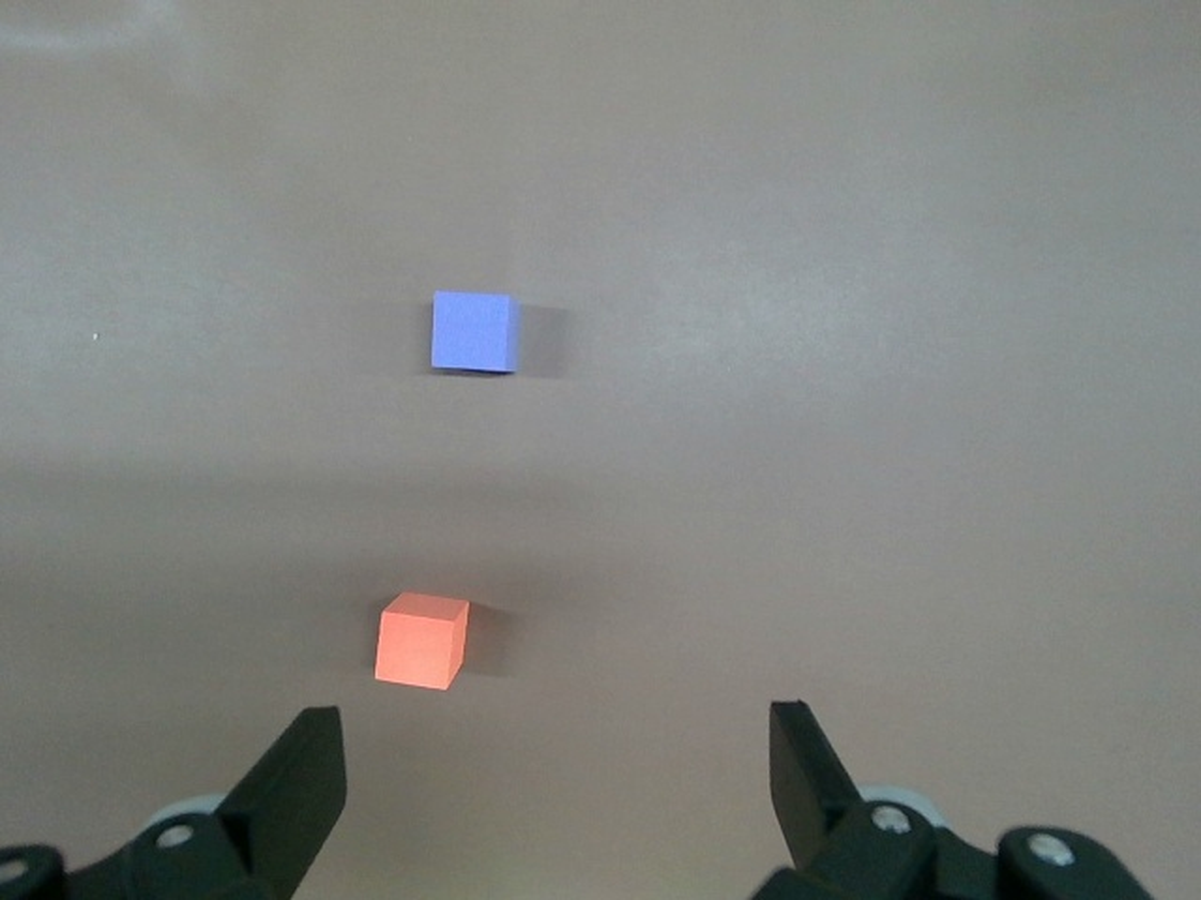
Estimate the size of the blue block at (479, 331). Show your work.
Physical span ≈ 6.7 cm
Edges: (434, 329), (518, 334)
Span in the image = √((518 − 434)² + (334 − 329)²) = 84 px
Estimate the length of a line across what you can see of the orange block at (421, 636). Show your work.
Physical span ≈ 8.0 cm
Edges: (415, 685), (428, 594)
Span in the image = √((428 − 415)² + (685 − 594)²) = 92 px
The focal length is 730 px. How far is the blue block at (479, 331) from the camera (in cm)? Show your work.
Distance from the camera = focal length × physical span / span in the image = 730 × 6.7 / 84 = 58.2 cm
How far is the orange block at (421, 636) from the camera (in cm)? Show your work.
Distance from the camera = focal length × physical span / span in the image = 730 × 8.0 / 92 = 63.5 cm
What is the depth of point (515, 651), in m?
0.669
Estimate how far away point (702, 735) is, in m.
0.671
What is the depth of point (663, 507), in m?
0.647
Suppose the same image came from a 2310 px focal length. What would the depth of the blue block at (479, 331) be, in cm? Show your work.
Distance from the camera = focal length × physical span / span in the image = 2310 × 6.7 / 84 = 184.2 cm
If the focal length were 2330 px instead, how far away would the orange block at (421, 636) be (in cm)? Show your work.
Distance from the camera = focal length × physical span / span in the image = 2330 × 8.0 / 92 = 202.6 cm
